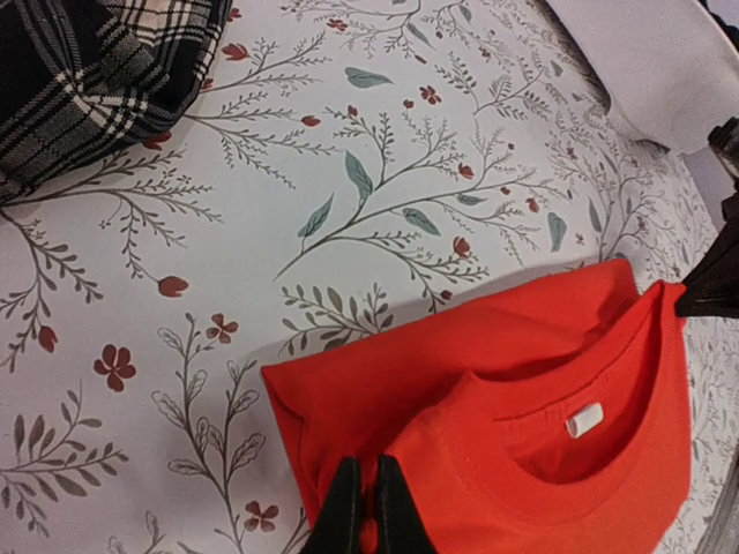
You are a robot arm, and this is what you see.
(1) For the gripper to line up with the plaid garment at x=101, y=74, what vertical move in the gripper frame is needed?
Solution: up: 10.7 cm
(2) sideways offset the orange cloth at x=468, y=392 vs gripper
Solution: right: 3.6 cm
(3) Which way should the end effector shift to line up with the white label at x=583, y=421, left or right?
Solution: right
